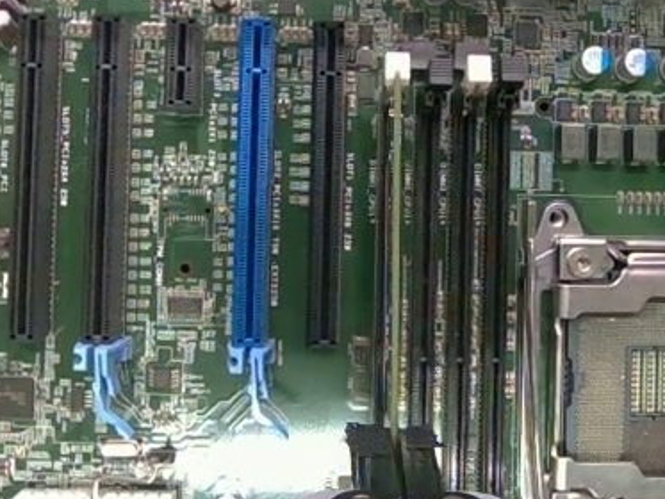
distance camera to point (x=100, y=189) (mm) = 200
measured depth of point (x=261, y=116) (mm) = 195
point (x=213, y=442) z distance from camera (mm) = 206
